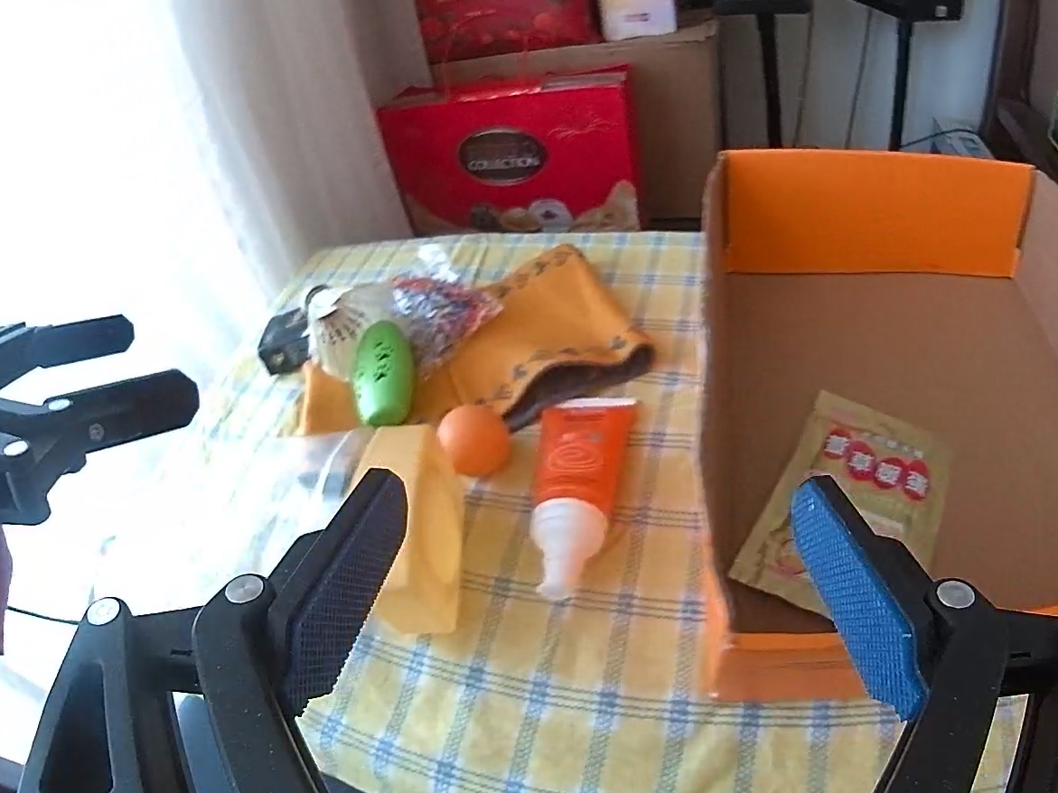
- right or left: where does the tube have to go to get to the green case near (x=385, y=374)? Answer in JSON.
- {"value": "left"}
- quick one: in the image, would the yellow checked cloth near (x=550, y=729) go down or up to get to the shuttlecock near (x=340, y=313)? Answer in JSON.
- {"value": "up"}
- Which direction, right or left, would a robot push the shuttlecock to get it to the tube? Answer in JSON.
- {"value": "right"}
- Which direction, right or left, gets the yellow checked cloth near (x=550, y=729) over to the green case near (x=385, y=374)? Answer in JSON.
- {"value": "left"}
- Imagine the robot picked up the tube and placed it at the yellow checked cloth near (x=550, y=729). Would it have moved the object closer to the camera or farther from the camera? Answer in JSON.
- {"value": "closer"}
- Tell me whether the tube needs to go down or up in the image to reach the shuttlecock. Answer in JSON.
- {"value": "up"}
